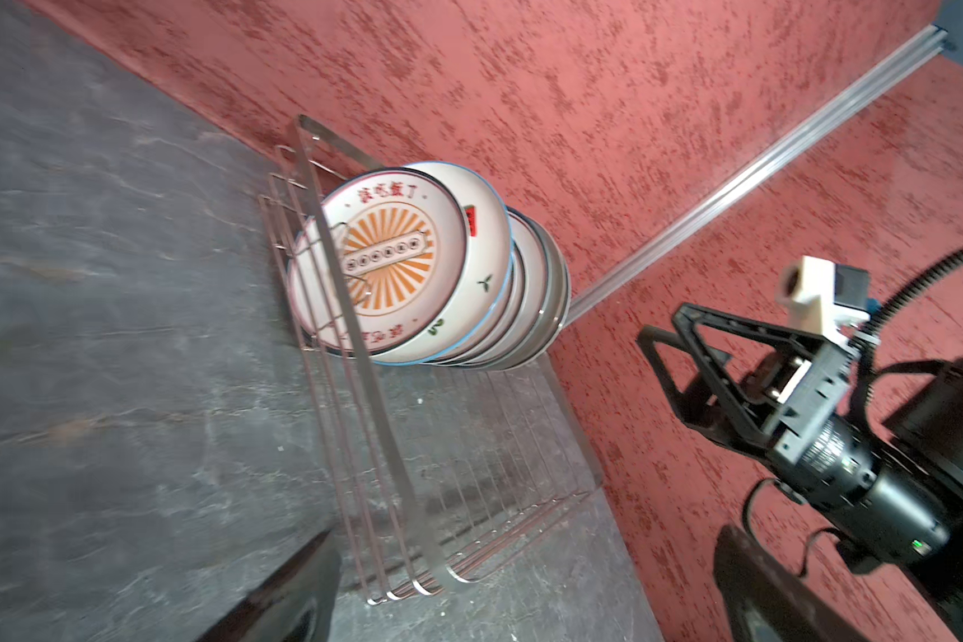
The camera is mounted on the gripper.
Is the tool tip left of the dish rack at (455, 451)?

no

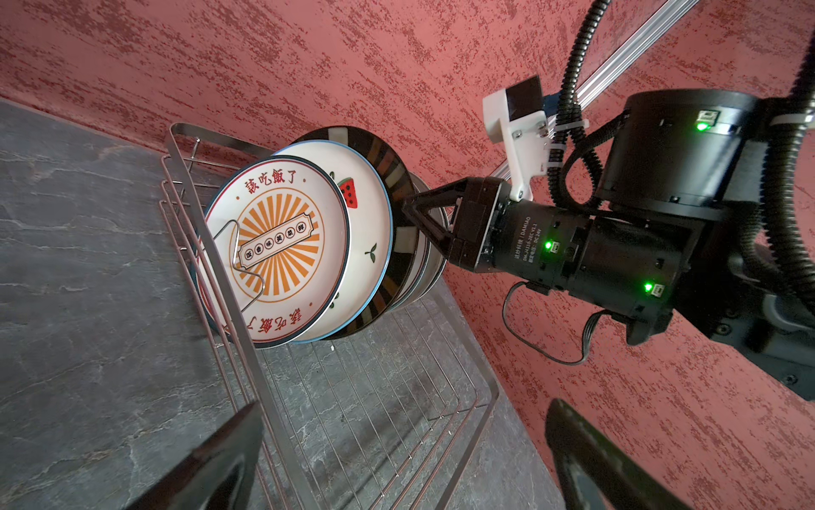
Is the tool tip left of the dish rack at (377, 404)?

no

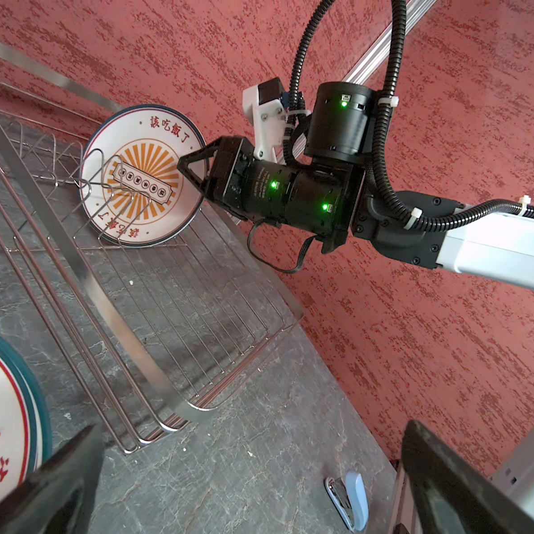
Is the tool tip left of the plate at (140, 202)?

no

